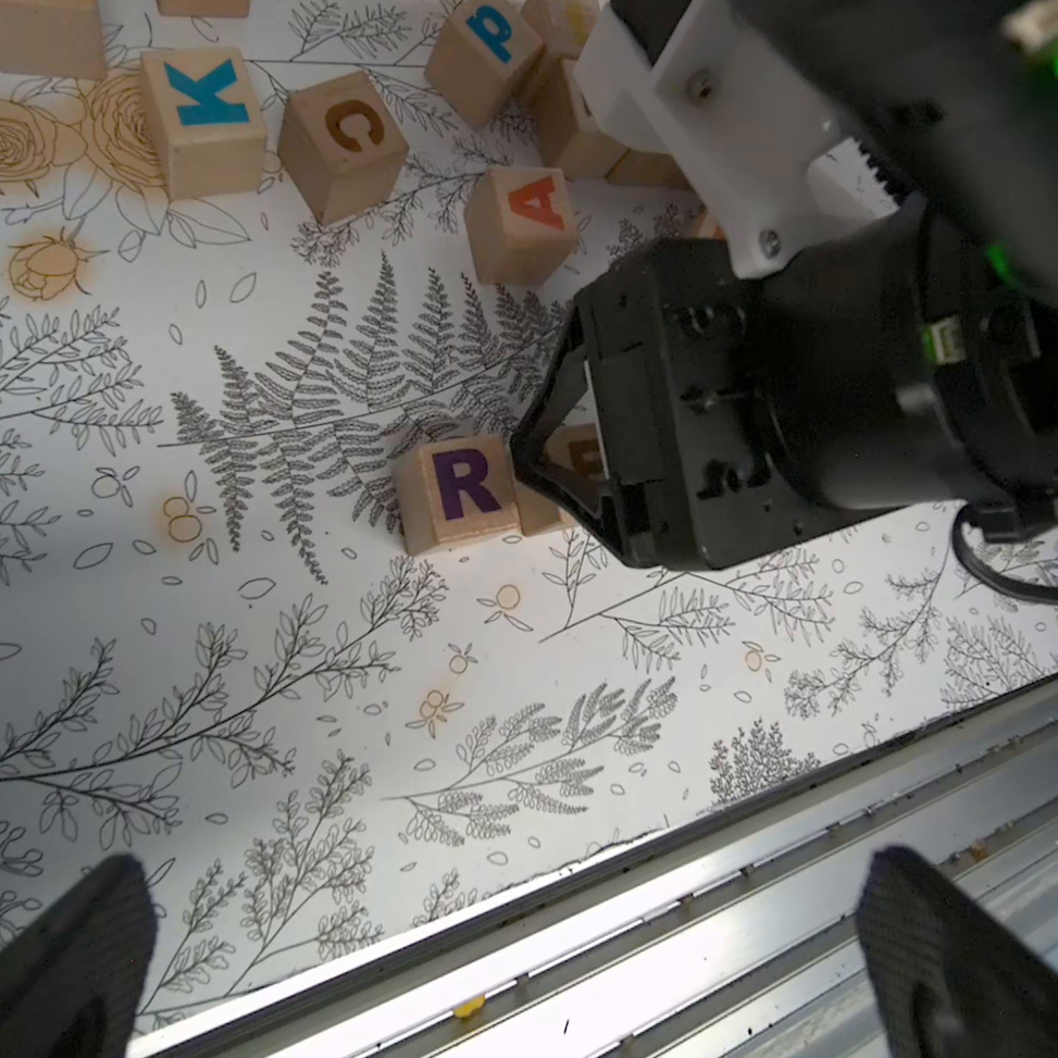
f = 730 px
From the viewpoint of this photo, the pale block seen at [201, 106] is 219 mm away.
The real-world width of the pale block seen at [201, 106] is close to 33 mm.
